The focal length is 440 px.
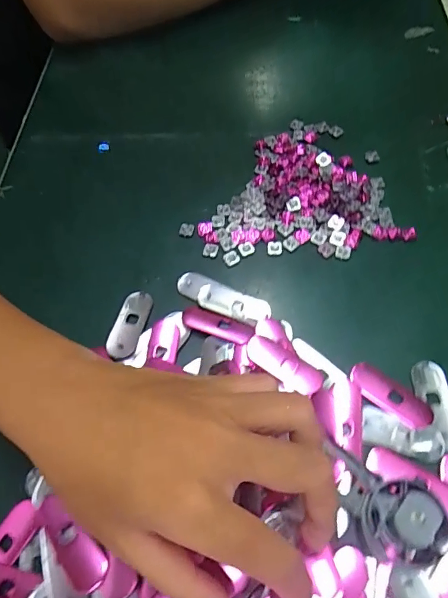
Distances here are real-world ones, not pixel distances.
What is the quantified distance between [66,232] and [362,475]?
37.9 centimetres

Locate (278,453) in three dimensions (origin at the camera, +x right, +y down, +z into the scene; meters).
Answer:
(0.022, 0.062, 0.178)

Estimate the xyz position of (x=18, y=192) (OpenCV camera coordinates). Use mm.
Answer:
(-208, -107, 446)

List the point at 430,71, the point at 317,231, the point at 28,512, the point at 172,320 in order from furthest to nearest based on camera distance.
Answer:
the point at 430,71, the point at 317,231, the point at 172,320, the point at 28,512

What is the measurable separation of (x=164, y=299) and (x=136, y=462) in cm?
14.1

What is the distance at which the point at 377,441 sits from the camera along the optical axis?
0.809ft

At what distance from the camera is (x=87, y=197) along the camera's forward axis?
438 millimetres

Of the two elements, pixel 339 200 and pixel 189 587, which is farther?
pixel 339 200

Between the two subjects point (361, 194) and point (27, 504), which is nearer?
point (27, 504)

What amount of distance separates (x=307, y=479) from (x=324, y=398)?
0.277 feet

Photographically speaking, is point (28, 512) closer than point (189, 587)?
No

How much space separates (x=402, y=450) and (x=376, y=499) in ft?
0.126

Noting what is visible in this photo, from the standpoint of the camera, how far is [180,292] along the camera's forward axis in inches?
11.72

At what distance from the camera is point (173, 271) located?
1.008 ft

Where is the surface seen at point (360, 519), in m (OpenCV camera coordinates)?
(0.067, 0.108, 0.216)

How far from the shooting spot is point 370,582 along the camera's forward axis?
21.5cm

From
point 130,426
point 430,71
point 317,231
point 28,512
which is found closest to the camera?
point 130,426

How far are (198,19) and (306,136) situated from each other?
0.709ft

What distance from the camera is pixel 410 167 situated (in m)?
0.348

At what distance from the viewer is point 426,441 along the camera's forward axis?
0.244 m

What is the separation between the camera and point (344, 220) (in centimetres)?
31.9

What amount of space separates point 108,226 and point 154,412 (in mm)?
320

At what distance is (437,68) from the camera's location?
1.350 feet
